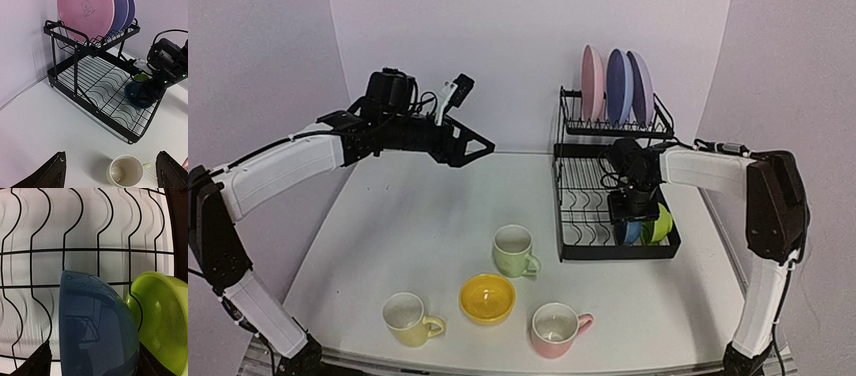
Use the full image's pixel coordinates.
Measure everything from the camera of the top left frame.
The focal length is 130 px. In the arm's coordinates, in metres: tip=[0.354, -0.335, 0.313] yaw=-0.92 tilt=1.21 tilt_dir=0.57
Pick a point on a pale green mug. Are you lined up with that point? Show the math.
Pale green mug: pixel (124, 172)
Where the gripper would land, going straight down: (90, 184)
Gap right in the image ~ 0.096 m
Gap up in the image ~ 0.037 m
Image right, in the arm's axes = (cos(yaw), sin(yaw)) = (cos(-0.92), sin(-0.92)) = (0.606, -0.796)
Image up, in the arm's axes = (-sin(yaw), cos(yaw)) = (0.796, 0.606)
Move = gap right * image right + gap up * image up = 0.096 * (0.606, -0.796) + 0.037 * (0.796, 0.606) = (0.088, -0.054) m
Target = tip + move = (0.354, -0.335) + (0.088, -0.054) = (0.442, -0.389) m
Distance to move = sqrt(0.088**2 + (-0.054)**2) = 0.103 m
Lined up (within 0.02 m)? 0.103 >= 0.02, so no
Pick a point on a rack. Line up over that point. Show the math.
Rack: pixel (103, 114)
Where the gripper would land, going straight down: (90, 184)
Gap right in the image ~ 0.019 m
Gap up in the image ~ 0.197 m
Image right, in the arm's axes = (cos(yaw), sin(yaw)) = (cos(-0.92), sin(-0.92)) = (0.606, -0.796)
Image up, in the arm's axes = (-sin(yaw), cos(yaw)) = (0.796, 0.606)
Move = gap right * image right + gap up * image up = 0.019 * (0.606, -0.796) + 0.197 * (0.796, 0.606) = (0.168, 0.104) m
Target = tip + move = (0.354, -0.335) + (0.168, 0.104) = (0.522, -0.231) m
Distance to move = sqrt(0.168**2 + 0.104**2) = 0.198 m
Lined up before the move (within 0.02 m)? 0.198 >= 0.02, so no
